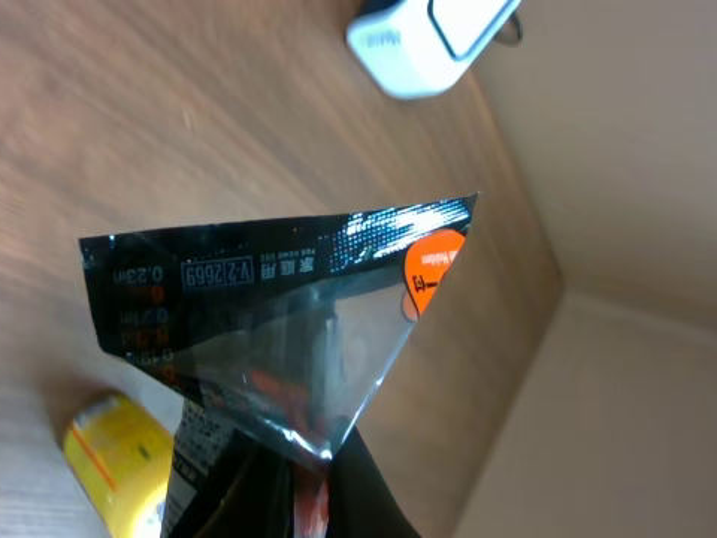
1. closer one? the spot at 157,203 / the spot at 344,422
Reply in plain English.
The nearer one is the spot at 344,422.
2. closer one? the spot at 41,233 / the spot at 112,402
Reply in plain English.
The nearer one is the spot at 41,233.
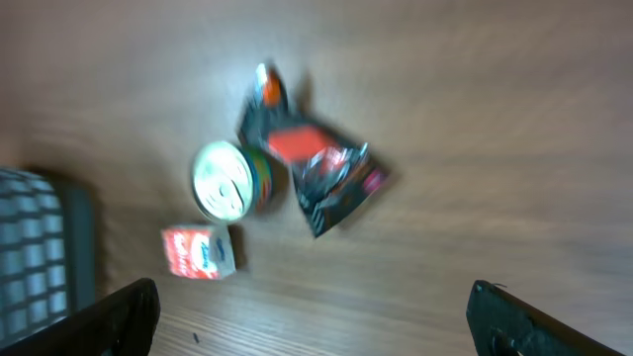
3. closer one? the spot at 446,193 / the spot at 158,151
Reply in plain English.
The nearer one is the spot at 446,193.
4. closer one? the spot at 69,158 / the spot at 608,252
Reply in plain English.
The nearer one is the spot at 608,252.
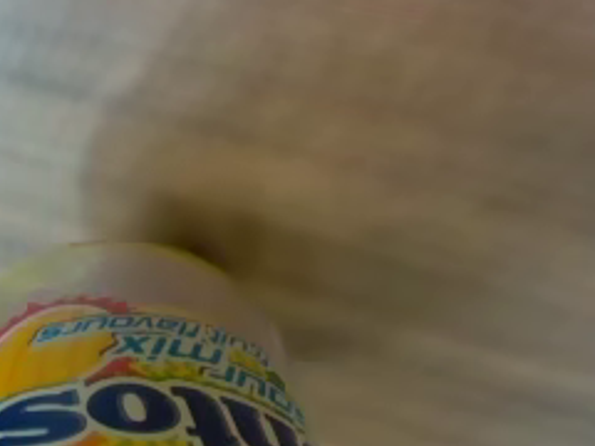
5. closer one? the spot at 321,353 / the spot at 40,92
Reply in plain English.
The nearer one is the spot at 40,92.
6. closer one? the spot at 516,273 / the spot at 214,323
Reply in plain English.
The nearer one is the spot at 214,323.
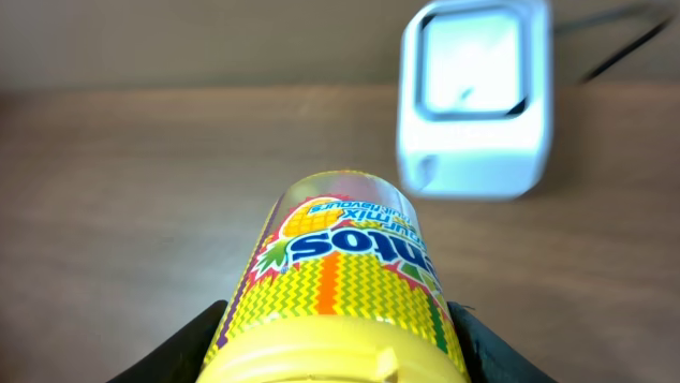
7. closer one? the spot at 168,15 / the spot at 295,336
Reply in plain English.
The nearer one is the spot at 295,336.
